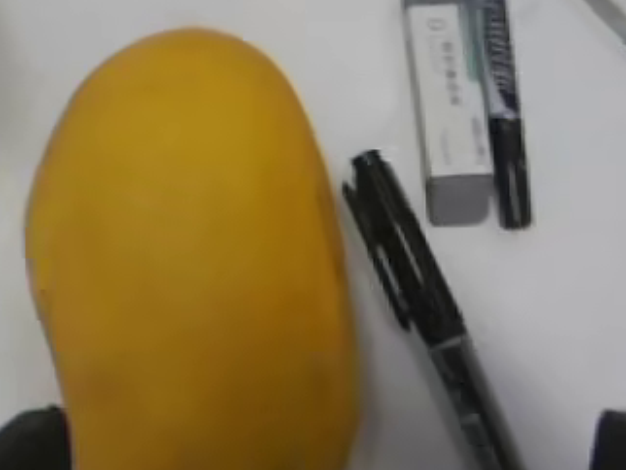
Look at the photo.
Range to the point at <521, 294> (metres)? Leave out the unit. 0.239
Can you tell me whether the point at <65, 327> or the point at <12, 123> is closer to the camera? point at <65, 327>
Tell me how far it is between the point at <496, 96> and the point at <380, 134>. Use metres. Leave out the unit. 0.031
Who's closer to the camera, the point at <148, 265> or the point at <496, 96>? point at <148, 265>
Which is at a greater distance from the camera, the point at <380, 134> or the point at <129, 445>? point at <380, 134>
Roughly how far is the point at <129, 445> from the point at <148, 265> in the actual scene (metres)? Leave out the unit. 0.034
